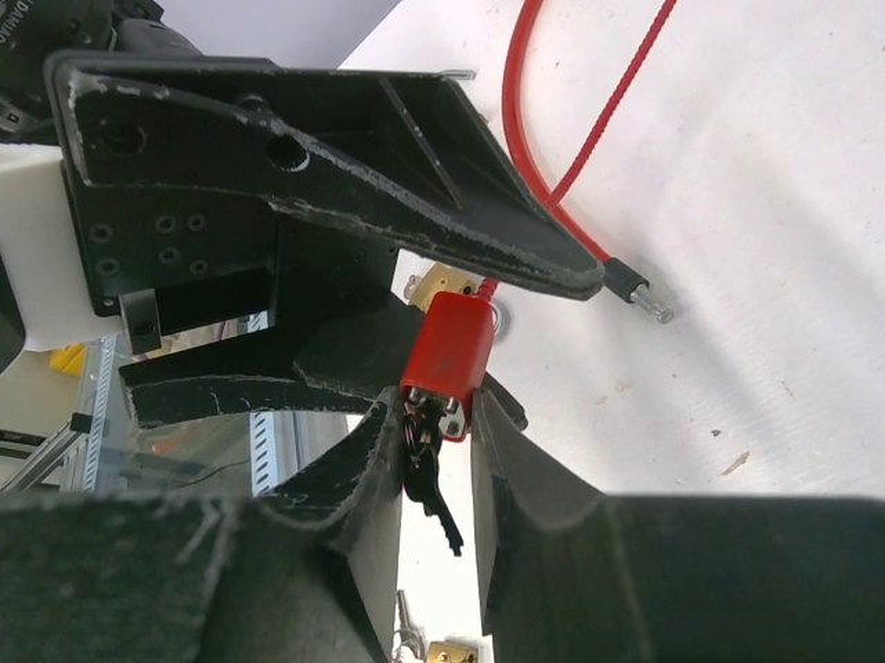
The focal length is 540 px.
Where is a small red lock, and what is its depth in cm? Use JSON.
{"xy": [457, 337], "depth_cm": 13.9}
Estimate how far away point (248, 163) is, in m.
0.12
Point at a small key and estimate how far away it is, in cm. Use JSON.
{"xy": [422, 466], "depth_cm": 12.9}
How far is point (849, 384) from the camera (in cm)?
22.8
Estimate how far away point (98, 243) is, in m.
0.14
